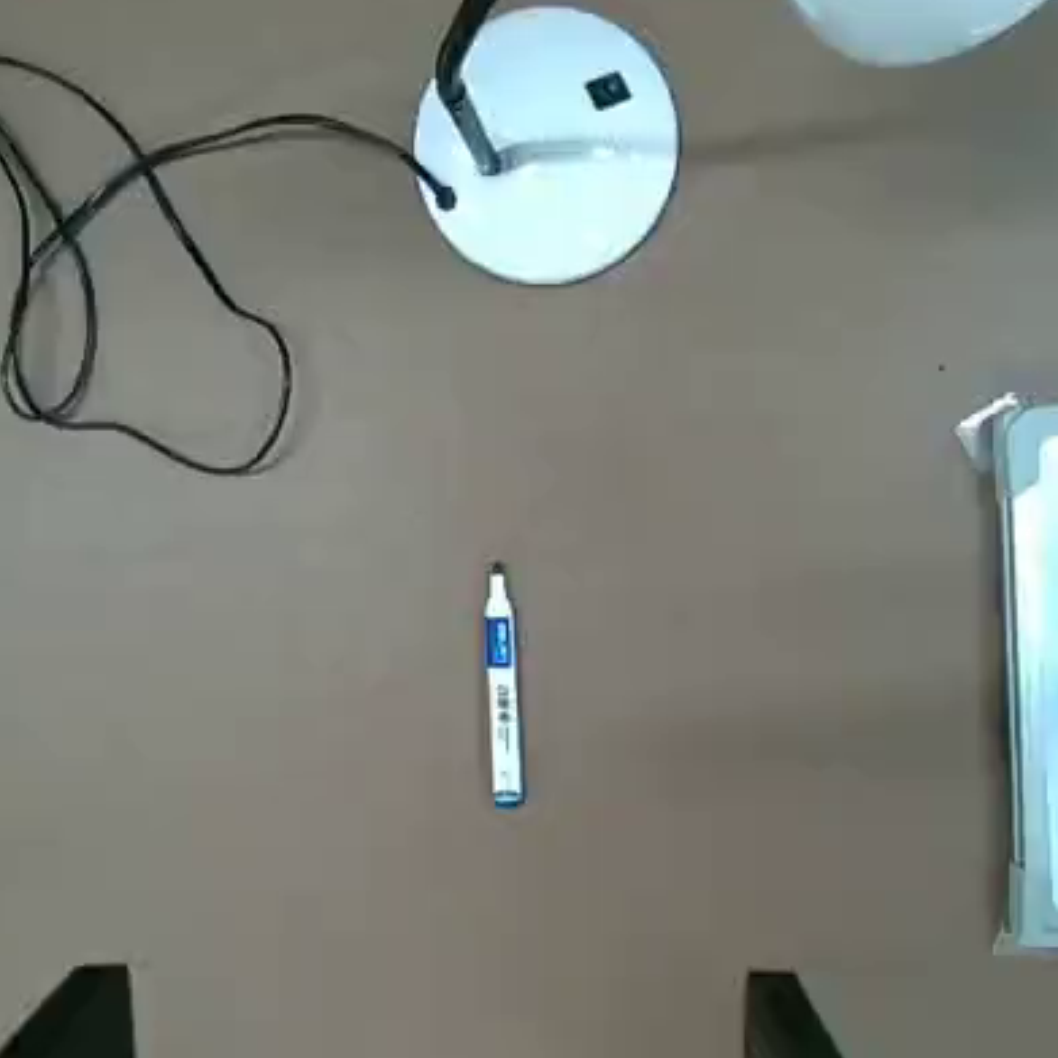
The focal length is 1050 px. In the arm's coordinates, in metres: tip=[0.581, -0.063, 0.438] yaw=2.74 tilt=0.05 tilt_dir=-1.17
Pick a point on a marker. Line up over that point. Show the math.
Marker: at (504, 694)
Spot straight below the gripper: (527, 664)
Gap right in the picture ≈ -0.013 m
Gap up in the picture ≈ -0.015 m
Picture right, in the arm's axes = (cos(yaw), sin(yaw)) = (cos(2.74), sin(2.74)) = (-0.920, 0.391)
Picture up, in the arm's axes = (-sin(yaw), cos(yaw)) = (-0.391, -0.920)
Move = gap right * picture right + gap up * picture up = -0.013 * (-0.920, 0.391) + (-0.015) * (-0.391, -0.920) = (0.018, 0.009) m
Goal = tip + move = (0.581, -0.063) + (0.018, 0.009) = (0.599, -0.054) m
Distance to move = sqrt(0.018^2 + 0.009^2) = 0.02012 m
Already lined up (within 0.02 m)? 0.02012 >= 0.02, so no
